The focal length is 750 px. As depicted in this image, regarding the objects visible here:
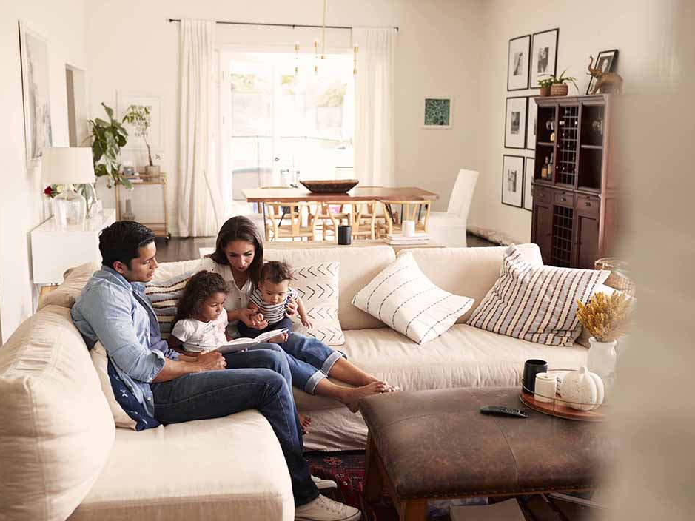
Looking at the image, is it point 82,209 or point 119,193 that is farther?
point 119,193

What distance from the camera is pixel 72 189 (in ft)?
17.5

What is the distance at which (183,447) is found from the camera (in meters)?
2.26

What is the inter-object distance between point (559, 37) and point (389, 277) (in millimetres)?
5034

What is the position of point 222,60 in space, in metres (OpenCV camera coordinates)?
(-1.51, -2.42, 9.11)

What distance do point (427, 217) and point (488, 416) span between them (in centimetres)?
488

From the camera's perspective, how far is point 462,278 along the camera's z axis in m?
3.97

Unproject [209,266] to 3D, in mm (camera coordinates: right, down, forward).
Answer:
(-624, 25, 3395)

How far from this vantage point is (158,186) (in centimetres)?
906

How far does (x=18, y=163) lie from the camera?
4870 millimetres

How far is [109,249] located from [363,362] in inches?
46.9

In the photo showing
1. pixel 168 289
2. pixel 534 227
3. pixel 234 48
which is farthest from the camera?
pixel 234 48

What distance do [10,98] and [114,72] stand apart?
4.27m

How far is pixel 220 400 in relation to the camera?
2.62 m

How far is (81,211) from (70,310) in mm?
2788

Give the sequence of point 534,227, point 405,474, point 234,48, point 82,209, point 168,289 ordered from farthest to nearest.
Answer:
1. point 234,48
2. point 534,227
3. point 82,209
4. point 168,289
5. point 405,474

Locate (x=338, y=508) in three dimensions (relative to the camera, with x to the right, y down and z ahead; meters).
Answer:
(-0.03, 0.87, 2.64)

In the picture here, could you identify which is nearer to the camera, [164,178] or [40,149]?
[40,149]

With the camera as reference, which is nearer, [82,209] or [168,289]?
[168,289]

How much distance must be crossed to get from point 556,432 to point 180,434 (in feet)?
3.96

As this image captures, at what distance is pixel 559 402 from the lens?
8.70ft

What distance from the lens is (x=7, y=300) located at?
4.52 m

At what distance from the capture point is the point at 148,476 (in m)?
2.04
